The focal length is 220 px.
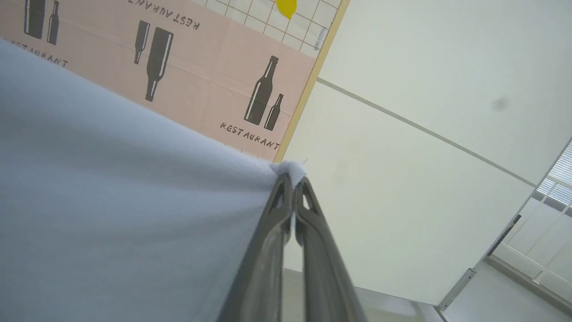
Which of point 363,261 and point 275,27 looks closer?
point 275,27

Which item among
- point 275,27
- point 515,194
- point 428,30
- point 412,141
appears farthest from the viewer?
point 515,194

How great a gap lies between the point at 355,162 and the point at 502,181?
679mm

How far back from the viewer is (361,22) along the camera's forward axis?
0.705 meters

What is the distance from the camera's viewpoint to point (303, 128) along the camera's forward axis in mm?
797

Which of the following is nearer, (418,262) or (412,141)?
(412,141)

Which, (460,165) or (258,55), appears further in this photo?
(460,165)

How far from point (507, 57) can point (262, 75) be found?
905 millimetres

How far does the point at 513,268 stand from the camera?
2044 mm

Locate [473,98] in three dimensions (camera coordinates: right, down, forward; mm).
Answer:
(702, -234, 808)

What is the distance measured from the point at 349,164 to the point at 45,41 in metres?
0.975

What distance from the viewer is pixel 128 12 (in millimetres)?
516

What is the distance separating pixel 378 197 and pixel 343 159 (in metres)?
0.231

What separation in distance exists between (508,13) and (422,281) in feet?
3.870

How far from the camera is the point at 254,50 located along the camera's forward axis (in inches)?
22.37

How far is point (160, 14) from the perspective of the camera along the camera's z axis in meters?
0.524

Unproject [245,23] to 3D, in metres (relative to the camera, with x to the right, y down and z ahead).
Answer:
(-0.103, -0.343, 0.547)

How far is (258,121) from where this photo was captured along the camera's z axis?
0.623 metres

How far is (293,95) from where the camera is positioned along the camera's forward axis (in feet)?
2.006

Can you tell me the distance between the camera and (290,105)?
0.618 metres

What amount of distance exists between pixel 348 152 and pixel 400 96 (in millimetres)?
268

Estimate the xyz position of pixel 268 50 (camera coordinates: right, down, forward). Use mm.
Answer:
(-46, -287, 572)

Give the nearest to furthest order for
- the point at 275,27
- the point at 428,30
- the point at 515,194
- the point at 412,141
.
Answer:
the point at 275,27 → the point at 428,30 → the point at 412,141 → the point at 515,194
